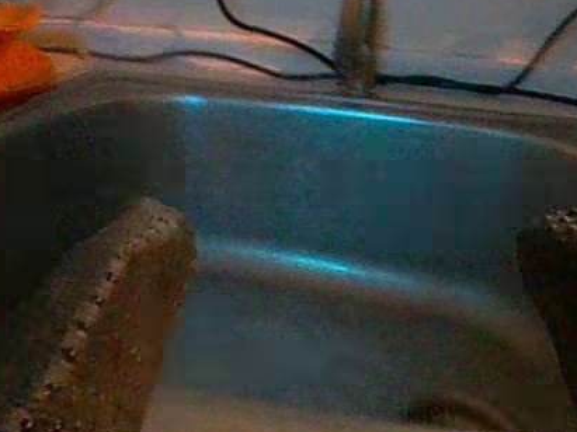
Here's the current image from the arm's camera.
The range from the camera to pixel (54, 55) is 56.8 cm.
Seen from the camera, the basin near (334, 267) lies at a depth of 52.8 cm.
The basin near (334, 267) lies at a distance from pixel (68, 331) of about 46.9 cm.
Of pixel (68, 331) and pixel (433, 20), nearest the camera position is pixel (68, 331).
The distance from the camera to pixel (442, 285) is 50.2 cm.
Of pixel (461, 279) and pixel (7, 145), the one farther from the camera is pixel (461, 279).
